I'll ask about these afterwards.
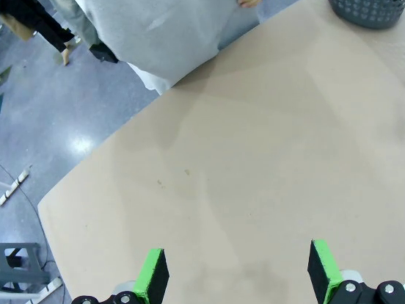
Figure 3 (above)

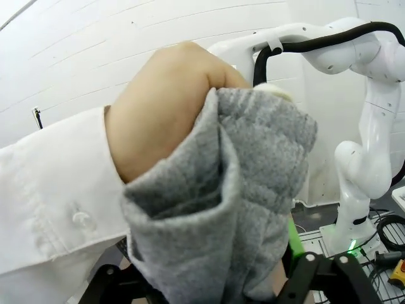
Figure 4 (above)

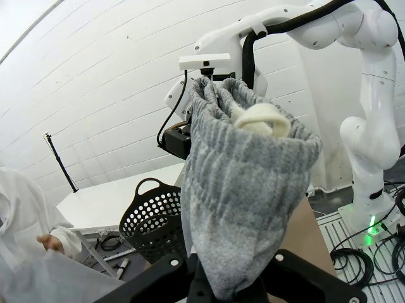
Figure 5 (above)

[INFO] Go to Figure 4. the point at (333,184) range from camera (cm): 178
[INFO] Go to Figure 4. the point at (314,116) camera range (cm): 161
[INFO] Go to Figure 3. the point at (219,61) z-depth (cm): 55
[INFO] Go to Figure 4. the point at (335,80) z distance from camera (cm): 146
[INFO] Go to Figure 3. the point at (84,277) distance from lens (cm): 47
